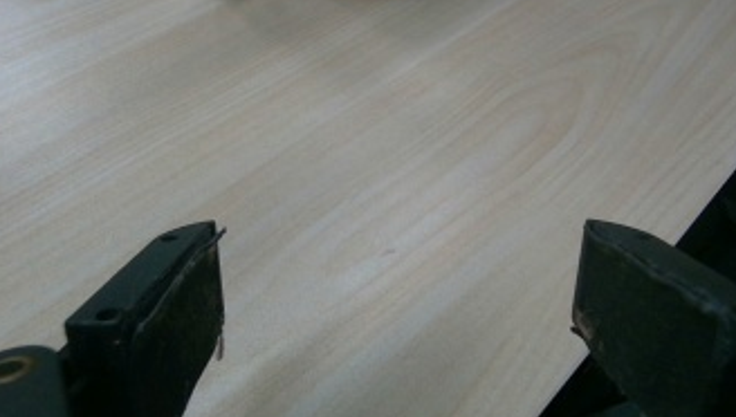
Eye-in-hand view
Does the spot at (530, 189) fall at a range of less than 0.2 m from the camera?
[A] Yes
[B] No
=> A
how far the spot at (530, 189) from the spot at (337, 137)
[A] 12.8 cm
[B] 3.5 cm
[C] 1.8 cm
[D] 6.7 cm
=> D
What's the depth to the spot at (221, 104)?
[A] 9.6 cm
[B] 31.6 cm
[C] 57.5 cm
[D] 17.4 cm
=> D
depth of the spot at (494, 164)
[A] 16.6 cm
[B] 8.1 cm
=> A
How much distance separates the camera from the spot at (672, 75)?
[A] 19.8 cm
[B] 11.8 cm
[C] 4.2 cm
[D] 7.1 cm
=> A
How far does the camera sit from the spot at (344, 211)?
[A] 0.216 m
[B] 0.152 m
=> B
